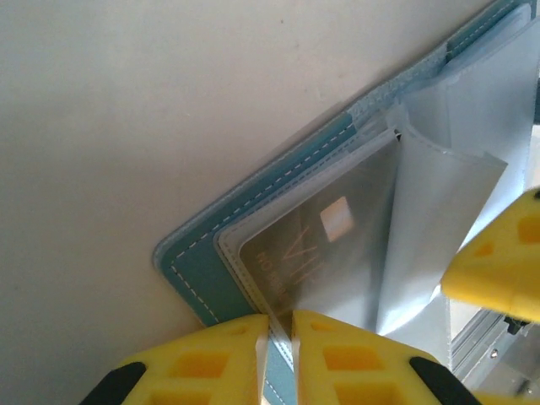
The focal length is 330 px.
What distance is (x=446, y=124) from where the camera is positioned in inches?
4.10

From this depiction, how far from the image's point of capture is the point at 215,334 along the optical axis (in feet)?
0.244

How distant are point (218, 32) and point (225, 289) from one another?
0.057 m

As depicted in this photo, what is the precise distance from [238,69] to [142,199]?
0.032m

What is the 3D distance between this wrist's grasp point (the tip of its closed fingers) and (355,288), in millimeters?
31

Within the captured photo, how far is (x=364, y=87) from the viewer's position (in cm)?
8.9

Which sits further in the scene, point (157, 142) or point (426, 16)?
point (426, 16)

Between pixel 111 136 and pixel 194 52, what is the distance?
0.82 inches

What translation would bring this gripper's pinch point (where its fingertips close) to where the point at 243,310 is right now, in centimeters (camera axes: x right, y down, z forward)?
(-0.9, -0.6, -0.6)

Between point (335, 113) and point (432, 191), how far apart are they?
0.124 ft

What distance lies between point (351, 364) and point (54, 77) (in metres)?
0.076

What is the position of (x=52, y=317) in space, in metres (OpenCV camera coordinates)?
(-0.040, 0.021, 0.061)

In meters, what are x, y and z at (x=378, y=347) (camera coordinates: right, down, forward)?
(0.022, 0.030, 0.068)

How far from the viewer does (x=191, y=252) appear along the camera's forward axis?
0.073 metres

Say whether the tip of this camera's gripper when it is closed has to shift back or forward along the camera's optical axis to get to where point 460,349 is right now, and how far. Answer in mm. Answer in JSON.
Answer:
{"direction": "forward", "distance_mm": 151}

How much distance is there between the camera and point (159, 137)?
0.061 metres

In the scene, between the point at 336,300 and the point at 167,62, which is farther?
the point at 336,300

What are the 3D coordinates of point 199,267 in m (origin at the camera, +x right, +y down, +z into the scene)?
(-0.016, 0.015, 0.075)

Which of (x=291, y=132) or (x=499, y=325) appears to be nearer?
(x=291, y=132)

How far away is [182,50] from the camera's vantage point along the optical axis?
0.058 meters

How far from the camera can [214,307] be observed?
8.2 centimetres

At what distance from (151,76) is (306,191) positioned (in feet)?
0.149

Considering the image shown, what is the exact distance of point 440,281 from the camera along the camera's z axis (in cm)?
10.7

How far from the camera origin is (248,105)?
0.070m

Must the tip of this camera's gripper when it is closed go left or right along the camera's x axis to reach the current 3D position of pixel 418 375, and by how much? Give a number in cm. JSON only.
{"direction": "right", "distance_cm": 2.4}

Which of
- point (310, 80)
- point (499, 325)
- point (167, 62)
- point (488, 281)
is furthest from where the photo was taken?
point (499, 325)

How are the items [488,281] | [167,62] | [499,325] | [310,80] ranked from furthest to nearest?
1. [499,325]
2. [488,281]
3. [310,80]
4. [167,62]
